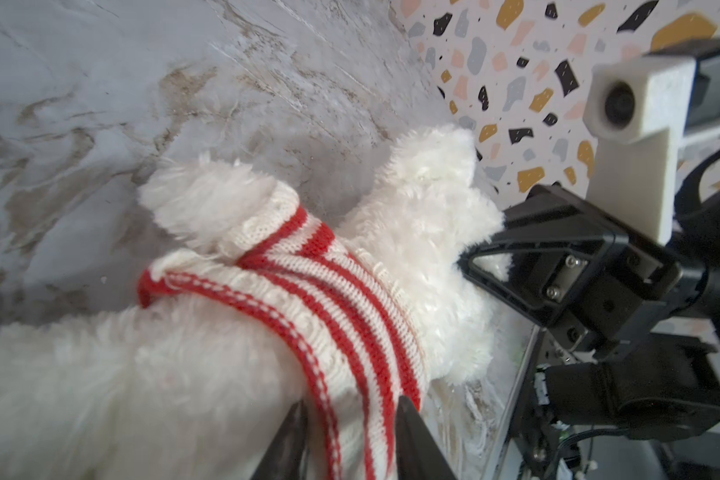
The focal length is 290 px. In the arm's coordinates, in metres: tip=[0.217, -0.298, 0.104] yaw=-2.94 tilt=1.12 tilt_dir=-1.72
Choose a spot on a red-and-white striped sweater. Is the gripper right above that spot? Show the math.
Red-and-white striped sweater: pixel (300, 283)
Where the gripper would land: (348, 420)
Error right in the picture ≈ -0.022 m
Error up in the picture ≈ 0.039 m
Picture right, in the arm's axes = (cos(yaw), sin(yaw)) = (cos(-2.94), sin(-2.94)) = (-0.980, -0.200)
Picture up, in the arm's axes = (-sin(yaw), cos(yaw)) = (0.200, -0.980)
Move = error right × picture right + error up × picture up = -0.022 × (-0.980, -0.200) + 0.039 × (0.200, -0.980) = (0.029, -0.034) m
New position = tip + move = (0.217, -0.298) + (0.029, -0.034) = (0.246, -0.332) m
Distance to move = √(0.029² + (-0.034)²) = 0.045 m
Lined up (within 0.02 m)? 0.045 ≥ 0.02, so no
